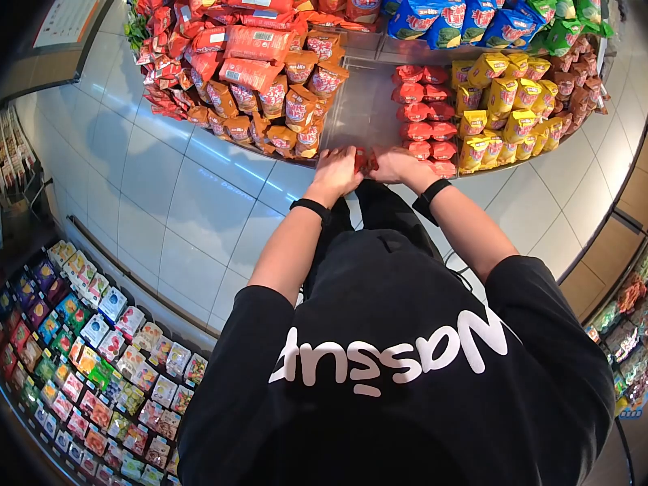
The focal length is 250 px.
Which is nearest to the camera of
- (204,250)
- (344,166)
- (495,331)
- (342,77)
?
(495,331)

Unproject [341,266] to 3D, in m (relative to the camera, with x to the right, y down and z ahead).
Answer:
(0.035, 0.046, 0.491)

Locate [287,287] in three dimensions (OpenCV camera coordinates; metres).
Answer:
(-0.049, 0.060, 0.334)

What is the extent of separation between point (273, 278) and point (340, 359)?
13.9 centimetres

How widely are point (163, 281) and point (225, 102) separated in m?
2.115

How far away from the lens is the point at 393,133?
0.686 m

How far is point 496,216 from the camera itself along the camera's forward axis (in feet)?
4.519

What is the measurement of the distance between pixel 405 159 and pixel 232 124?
368mm

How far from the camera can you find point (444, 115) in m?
0.465

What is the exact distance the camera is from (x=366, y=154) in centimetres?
59.2

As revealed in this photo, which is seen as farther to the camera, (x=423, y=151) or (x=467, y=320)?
(x=423, y=151)

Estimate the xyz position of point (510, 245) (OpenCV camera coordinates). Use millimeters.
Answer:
(270, 4, 291)

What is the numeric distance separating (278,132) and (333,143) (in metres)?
0.270

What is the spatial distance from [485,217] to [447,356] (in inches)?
9.56

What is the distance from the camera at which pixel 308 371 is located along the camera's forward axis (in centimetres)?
22.2

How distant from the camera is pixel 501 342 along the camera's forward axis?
179mm

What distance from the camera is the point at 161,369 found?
1.599m

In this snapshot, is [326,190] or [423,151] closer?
[326,190]

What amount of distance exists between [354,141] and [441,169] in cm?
28.0

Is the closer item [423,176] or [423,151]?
[423,176]

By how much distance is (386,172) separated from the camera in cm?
46.8

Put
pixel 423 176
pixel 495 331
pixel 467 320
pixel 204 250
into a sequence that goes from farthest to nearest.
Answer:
pixel 204 250
pixel 423 176
pixel 467 320
pixel 495 331

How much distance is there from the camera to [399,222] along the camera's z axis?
63.8 cm
